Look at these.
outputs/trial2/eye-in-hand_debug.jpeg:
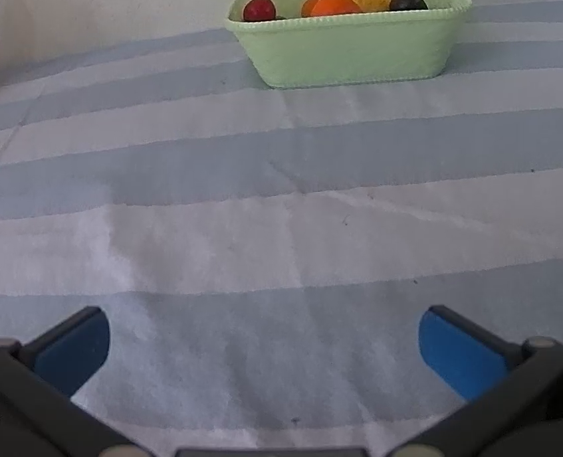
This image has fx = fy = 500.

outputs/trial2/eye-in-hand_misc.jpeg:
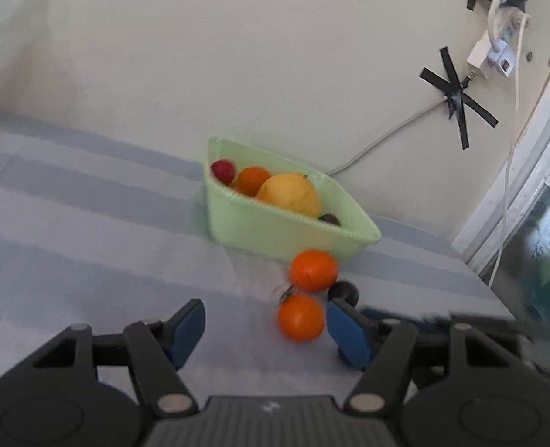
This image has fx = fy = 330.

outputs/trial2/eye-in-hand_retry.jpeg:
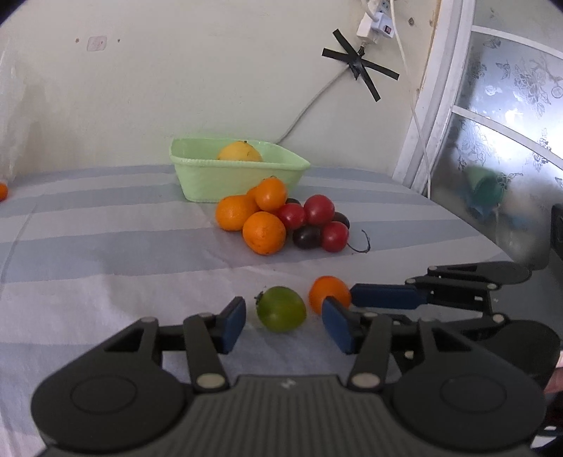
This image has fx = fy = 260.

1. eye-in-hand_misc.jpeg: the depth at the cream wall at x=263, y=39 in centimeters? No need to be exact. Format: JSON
{"estimate_cm": 34}
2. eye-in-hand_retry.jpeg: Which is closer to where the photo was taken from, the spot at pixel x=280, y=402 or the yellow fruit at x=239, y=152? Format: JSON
{"estimate": "spot at pixel x=280, y=402"}
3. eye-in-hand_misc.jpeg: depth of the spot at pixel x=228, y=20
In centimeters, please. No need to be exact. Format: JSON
{"estimate_cm": 32}
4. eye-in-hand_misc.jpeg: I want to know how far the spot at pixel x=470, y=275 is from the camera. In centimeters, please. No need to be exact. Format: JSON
{"estimate_cm": 49}
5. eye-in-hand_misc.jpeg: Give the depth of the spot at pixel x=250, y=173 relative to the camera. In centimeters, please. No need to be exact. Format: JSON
{"estimate_cm": 35}
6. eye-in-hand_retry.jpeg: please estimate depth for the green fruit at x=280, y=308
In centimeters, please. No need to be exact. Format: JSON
{"estimate_cm": 14}
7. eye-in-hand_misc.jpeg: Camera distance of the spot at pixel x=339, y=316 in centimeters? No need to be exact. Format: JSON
{"estimate_cm": 13}
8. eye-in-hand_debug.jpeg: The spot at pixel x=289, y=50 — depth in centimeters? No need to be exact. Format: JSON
{"estimate_cm": 30}
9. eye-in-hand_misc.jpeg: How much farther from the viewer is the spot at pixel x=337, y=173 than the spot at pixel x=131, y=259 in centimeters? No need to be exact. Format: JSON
{"estimate_cm": 28}
